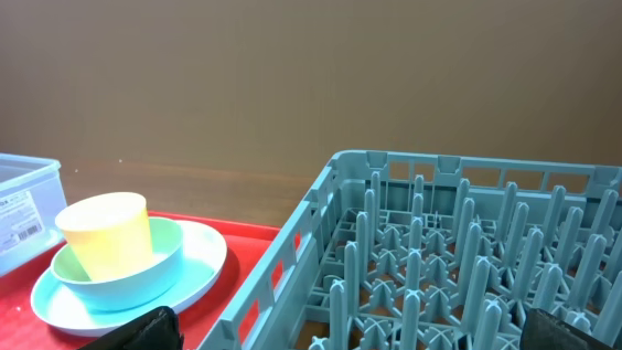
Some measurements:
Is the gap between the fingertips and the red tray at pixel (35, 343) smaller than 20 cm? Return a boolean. False
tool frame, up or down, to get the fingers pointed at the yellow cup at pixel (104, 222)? Down.
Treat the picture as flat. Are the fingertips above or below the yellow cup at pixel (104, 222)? Below.
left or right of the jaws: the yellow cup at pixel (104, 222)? Left.
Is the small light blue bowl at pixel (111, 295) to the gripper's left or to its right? Left.
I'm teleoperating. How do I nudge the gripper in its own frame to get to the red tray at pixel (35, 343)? 28 cm to the left, then 18 cm down, then 16 cm forward.
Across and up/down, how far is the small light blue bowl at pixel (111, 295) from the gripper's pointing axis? 21 cm to the left, then 14 cm down.
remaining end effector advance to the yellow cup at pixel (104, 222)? 21 cm.
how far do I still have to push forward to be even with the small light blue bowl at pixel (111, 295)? 18 cm.
